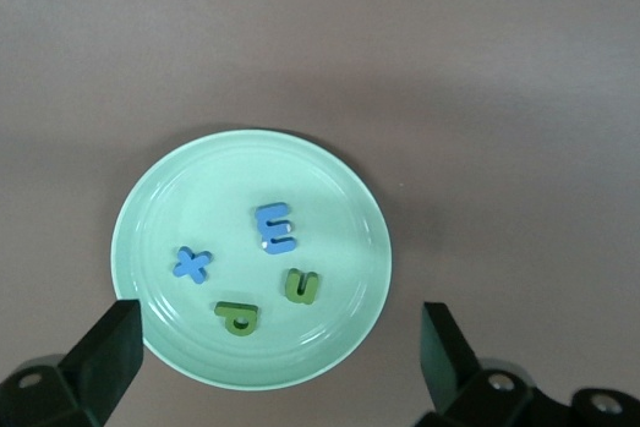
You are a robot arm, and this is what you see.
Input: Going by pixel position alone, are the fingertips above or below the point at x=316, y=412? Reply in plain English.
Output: The fingertips appear above the point at x=316, y=412 in the image.
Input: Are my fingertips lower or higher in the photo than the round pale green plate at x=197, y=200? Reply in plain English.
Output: The fingertips are lower in the photo.
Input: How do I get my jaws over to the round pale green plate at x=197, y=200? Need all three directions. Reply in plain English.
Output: The fingertips will meet the round pale green plate at x=197, y=200 after a gripper-frame move of 74 millimeters to the left, 9 millimeters up and 188 millimeters forward.
